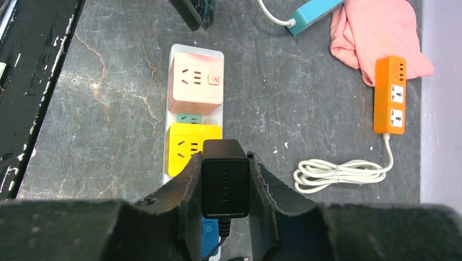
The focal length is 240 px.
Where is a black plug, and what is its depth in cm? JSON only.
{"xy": [225, 174], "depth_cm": 12.4}
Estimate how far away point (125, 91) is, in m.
0.33
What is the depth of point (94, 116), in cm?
31.1
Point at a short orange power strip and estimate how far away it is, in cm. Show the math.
Location: (390, 65)
Endpoints: (388, 133), (391, 56)
Size in the image = √((391 - 388)² + (133 - 56)²) = 77 px
Actual size ≈ 15.6 cm
Distance = focal length × actual size / size in the image = 240 × 15.6 / 77 = 48.6 cm
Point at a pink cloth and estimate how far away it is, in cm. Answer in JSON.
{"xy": [374, 24], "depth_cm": 50.1}
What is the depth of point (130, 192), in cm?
31.3
